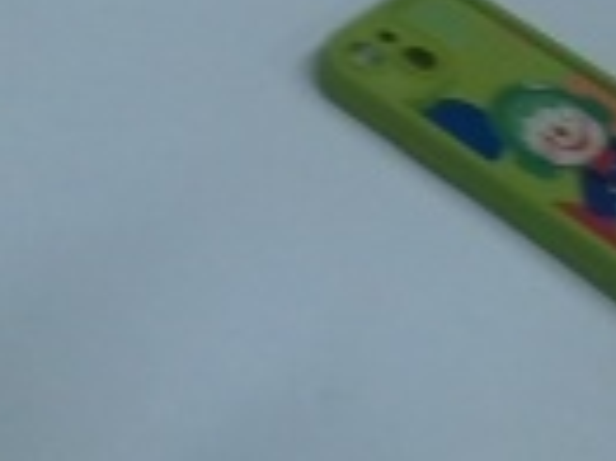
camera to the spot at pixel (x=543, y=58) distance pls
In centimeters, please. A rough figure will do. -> roughly 37 centimeters
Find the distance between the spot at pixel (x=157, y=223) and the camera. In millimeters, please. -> roughly 297 millimeters
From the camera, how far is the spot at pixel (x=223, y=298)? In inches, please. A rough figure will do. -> roughly 11 inches
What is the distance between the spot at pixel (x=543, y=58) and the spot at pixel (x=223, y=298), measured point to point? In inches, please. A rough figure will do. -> roughly 6 inches
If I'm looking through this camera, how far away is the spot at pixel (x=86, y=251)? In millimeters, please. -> roughly 285 millimeters
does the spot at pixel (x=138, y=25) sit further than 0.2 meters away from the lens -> yes
